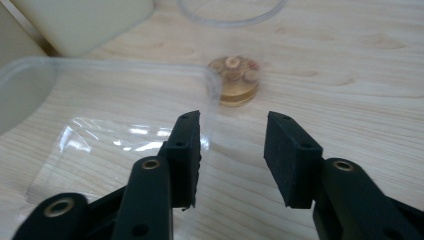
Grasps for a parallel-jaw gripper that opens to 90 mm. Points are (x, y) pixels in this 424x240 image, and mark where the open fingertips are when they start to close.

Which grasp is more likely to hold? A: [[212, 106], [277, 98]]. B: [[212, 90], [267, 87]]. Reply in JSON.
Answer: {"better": "B", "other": "slips"}

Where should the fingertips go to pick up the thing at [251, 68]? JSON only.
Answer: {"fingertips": [[208, 84], [267, 73]]}

